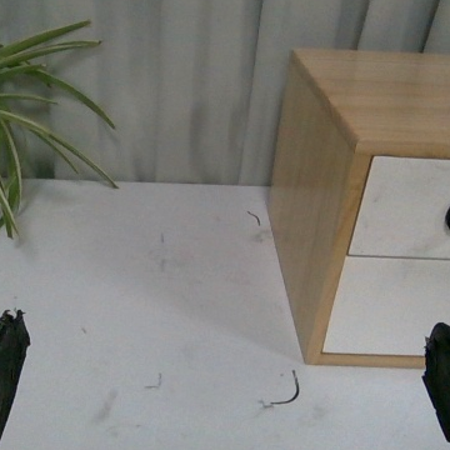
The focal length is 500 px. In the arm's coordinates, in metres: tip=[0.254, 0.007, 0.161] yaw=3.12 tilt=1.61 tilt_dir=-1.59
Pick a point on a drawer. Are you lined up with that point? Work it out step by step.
Drawer: pixel (411, 208)
Spot straight below the gripper: below the picture
Offset right in the picture: about 0.160 m
Offset up in the picture: about 0.225 m
Picture right, in the arm's axes = (cos(yaw), sin(yaw)) = (cos(3.12), sin(3.12)) = (-1.000, 0.022)
Picture up, in the arm's axes = (-sin(yaw), cos(yaw)) = (-0.022, -1.000)
Move = offset right * picture right + offset up * picture up = 0.160 * (-1.000, 0.022) + 0.225 * (-0.022, -1.000) = (-0.165, -0.221) m
New position = tip + move = (0.254, 0.007) + (-0.165, -0.221) = (0.089, -0.214) m
Length of the move = sqrt((-0.165)^2 + (-0.221)^2) = 0.276 m
Lined up (within 0.02 m)? 0.276 >= 0.02, so no
